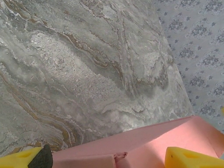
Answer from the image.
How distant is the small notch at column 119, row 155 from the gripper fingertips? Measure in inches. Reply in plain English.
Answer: Straight-line range from the fingertips to the small notch at column 119, row 155: 0.6 in.
